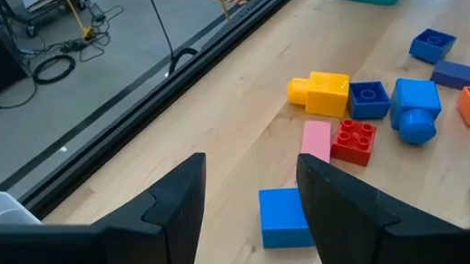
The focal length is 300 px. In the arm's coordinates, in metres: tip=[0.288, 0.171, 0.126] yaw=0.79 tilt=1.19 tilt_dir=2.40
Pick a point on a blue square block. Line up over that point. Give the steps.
Blue square block: pixel (283, 217)
Spot straight below the gripper: below the picture
Error right in the picture ≈ 0.019 m
Error up in the picture ≈ 0.035 m
Picture right, in the arm's axes = (cos(yaw), sin(yaw)) = (cos(0.79), sin(0.79)) = (0.704, 0.710)
Picture up, in the arm's axes = (-sin(yaw), cos(yaw)) = (-0.710, 0.704)
Move = error right × picture right + error up × picture up = 0.019 × (0.704, 0.710) + 0.035 × (-0.710, 0.704) = (-0.011, 0.038) m
New position = tip + move = (0.288, 0.171) + (-0.011, 0.038) = (0.277, 0.209) m
Distance to move = √((-0.011)² + 0.038²) = 0.040 m
Already lined up (within 0.02 m)? 0.040 ≥ 0.02, so no
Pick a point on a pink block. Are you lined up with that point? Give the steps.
Pink block: pixel (315, 139)
Spot straight below the gripper: below the picture
Error right in the picture ≈ 0.060 m
Error up in the picture ≈ 0.114 m
Picture right, in the arm's axes = (cos(yaw), sin(yaw)) = (cos(0.79), sin(0.79)) = (0.704, 0.710)
Picture up, in the arm's axes = (-sin(yaw), cos(yaw)) = (-0.710, 0.704)
Move = error right × picture right + error up × picture up = 0.060 × (0.704, 0.710) + 0.114 × (-0.710, 0.704) = (-0.039, 0.123) m
New position = tip + move = (0.288, 0.171) + (-0.039, 0.123) = (0.249, 0.294) m
Distance to move = √((-0.039)² + 0.123²) = 0.129 m
Lined up (within 0.02 m)? 0.129 ≥ 0.02, so no
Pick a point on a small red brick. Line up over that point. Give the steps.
Small red brick: pixel (355, 139)
Spot straight below the gripper: below the picture
Error right in the picture ≈ 0.092 m
Error up in the picture ≈ 0.108 m
Picture right, in the arm's axes = (cos(yaw), sin(yaw)) = (cos(0.79), sin(0.79)) = (0.704, 0.710)
Picture up, in the arm's axes = (-sin(yaw), cos(yaw)) = (-0.710, 0.704)
Move = error right × picture right + error up × picture up = 0.092 × (0.704, 0.710) + 0.108 × (-0.710, 0.704) = (-0.012, 0.141) m
New position = tip + move = (0.288, 0.171) + (-0.012, 0.141) = (0.276, 0.312) m
Distance to move = √((-0.012)² + 0.141²) = 0.142 m
Already lined up (within 0.02 m)? 0.142 ≥ 0.02, so no
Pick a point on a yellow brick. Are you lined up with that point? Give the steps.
Yellow brick: pixel (321, 91)
Spot straight below the gripper: below the picture
Error right in the picture ≈ 0.074 m
Error up in the picture ≈ 0.159 m
Picture right, in the arm's axes = (cos(yaw), sin(yaw)) = (cos(0.79), sin(0.79)) = (0.704, 0.710)
Picture up, in the arm's axes = (-sin(yaw), cos(yaw)) = (-0.710, 0.704)
Move = error right × picture right + error up × picture up = 0.074 × (0.704, 0.710) + 0.159 × (-0.710, 0.704) = (-0.061, 0.164) m
New position = tip + move = (0.288, 0.171) + (-0.061, 0.164) = (0.227, 0.335) m
Distance to move = √((-0.061)² + 0.164²) = 0.175 m
Lined up (within 0.02 m)? 0.175 ≥ 0.02, so no
